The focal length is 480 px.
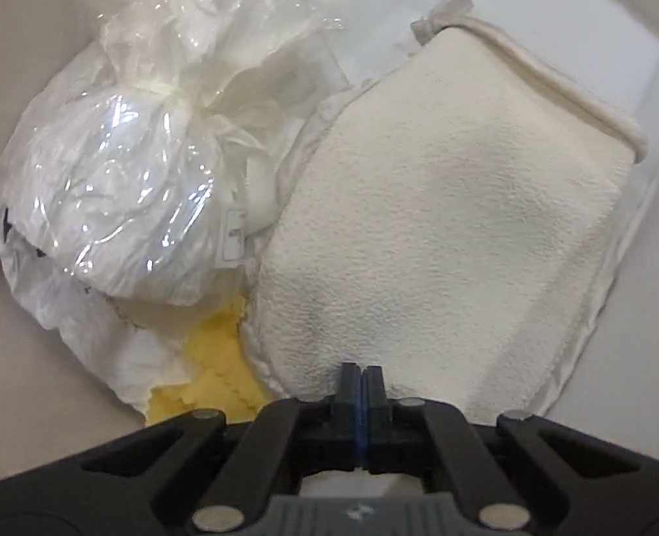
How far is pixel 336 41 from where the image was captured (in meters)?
0.192

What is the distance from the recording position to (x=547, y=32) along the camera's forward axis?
7.41 inches

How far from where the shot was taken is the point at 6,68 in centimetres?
12.6

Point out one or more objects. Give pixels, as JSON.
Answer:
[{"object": "cream towel", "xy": [454, 213]}, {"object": "yellow cloth", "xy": [215, 370]}]

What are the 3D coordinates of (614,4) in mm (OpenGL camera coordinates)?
(140, 132, -186)

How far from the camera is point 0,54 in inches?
4.72

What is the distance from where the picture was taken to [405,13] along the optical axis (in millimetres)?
193

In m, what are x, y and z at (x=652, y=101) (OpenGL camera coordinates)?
(0.148, 0.077, -0.180)

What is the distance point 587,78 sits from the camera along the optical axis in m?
0.184

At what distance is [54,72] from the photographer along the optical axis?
146mm

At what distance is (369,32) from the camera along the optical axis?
192 millimetres
